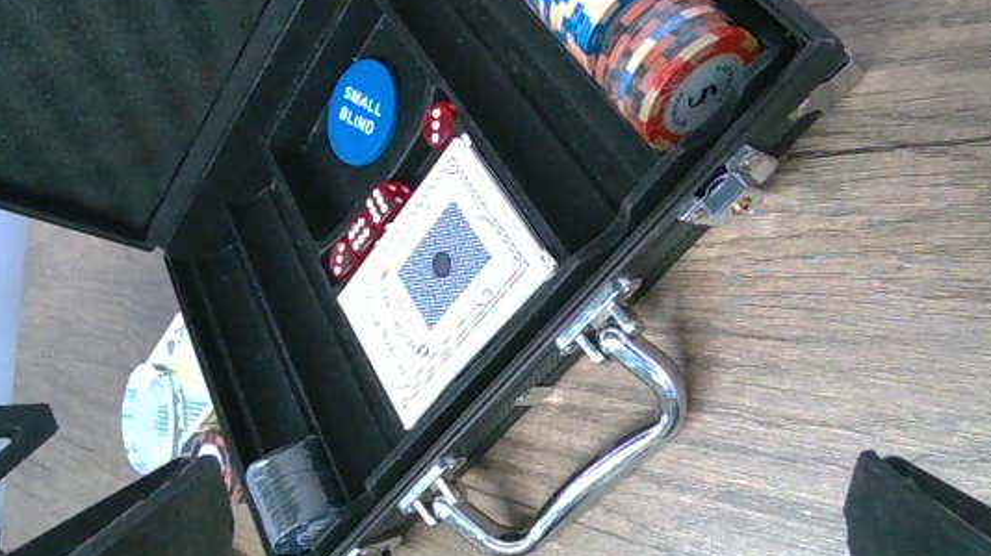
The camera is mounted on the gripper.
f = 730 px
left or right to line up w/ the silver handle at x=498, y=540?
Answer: left
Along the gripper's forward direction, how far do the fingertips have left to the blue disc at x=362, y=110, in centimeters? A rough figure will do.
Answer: 25 cm
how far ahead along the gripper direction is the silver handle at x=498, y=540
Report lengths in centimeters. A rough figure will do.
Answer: 11 cm
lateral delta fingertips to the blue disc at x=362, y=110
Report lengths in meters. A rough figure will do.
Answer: left: 0.08 m
